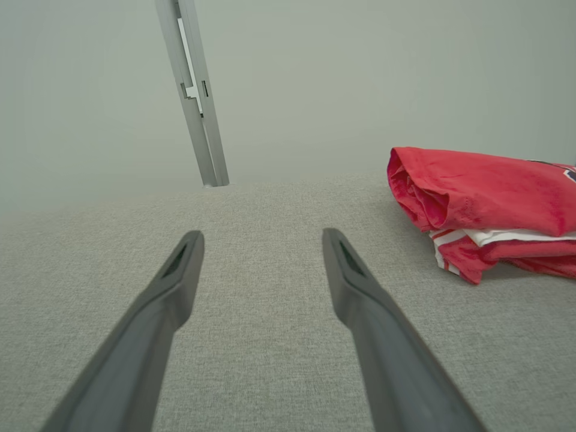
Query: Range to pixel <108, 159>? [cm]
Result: It's 74.9 centimeters away.
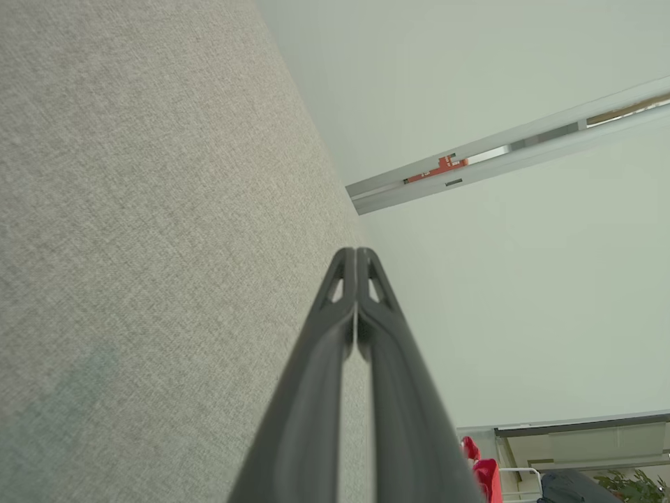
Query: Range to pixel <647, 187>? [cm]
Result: It's 63.6 centimeters away.
